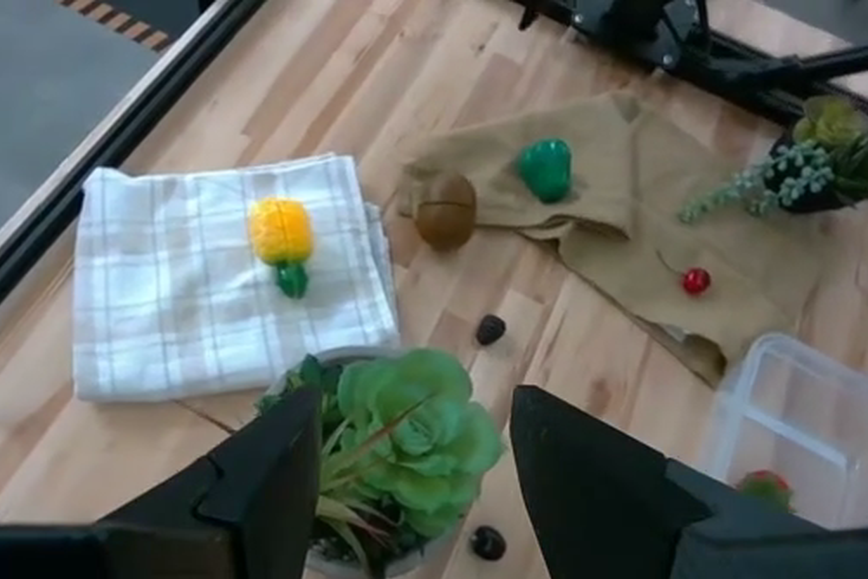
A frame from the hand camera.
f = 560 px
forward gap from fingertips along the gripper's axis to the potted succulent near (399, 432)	160 mm
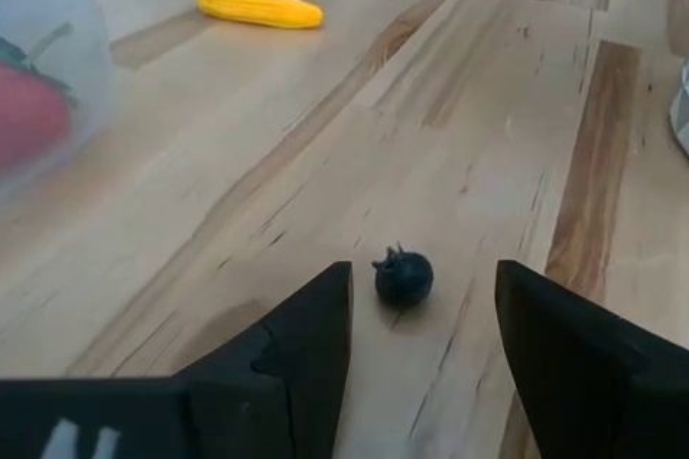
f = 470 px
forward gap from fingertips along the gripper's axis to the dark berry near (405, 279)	6 mm
